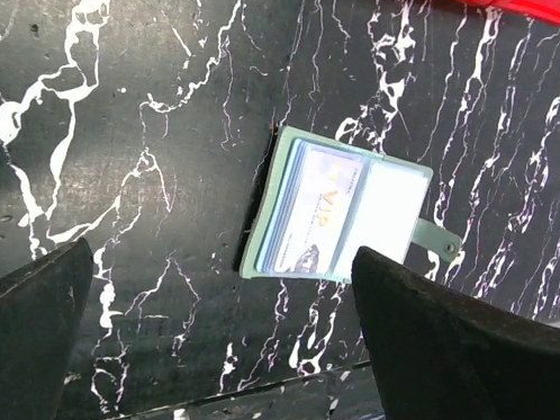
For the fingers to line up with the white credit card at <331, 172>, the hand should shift 7cm to the right.
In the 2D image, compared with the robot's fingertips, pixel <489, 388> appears lower.
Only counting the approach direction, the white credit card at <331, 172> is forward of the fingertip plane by 12cm.
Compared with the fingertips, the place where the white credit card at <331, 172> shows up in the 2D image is higher.
